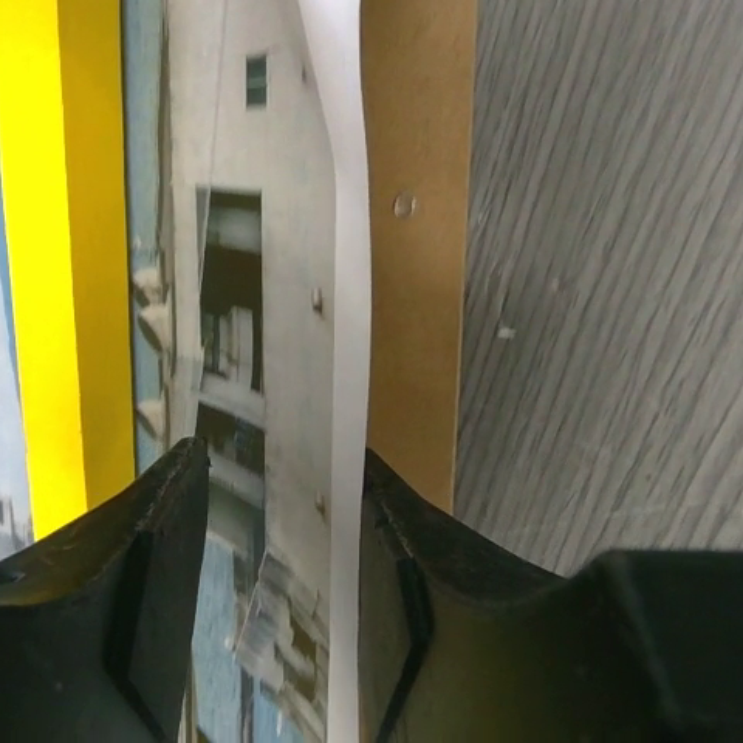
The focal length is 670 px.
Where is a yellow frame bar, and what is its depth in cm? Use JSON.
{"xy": [54, 37], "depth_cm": 13.8}
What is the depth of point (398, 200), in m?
0.137
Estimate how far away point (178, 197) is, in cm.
15.5
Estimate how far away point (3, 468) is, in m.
0.213
